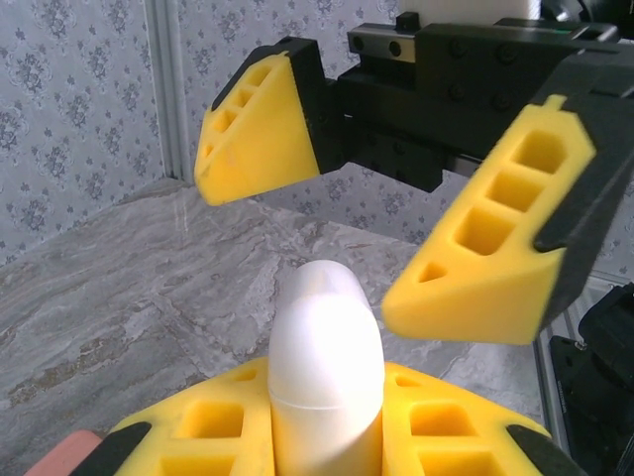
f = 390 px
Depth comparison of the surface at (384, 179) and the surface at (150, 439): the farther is the surface at (384, 179).
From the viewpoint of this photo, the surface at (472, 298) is 8 centimeters away.
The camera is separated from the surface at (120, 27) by 65 centimeters.
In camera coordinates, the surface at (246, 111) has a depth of 15 centimeters.
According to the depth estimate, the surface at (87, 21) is 59 centimeters from the camera.
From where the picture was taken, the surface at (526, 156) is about 9 centimeters away.
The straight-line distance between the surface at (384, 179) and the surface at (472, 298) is 68 centimeters.
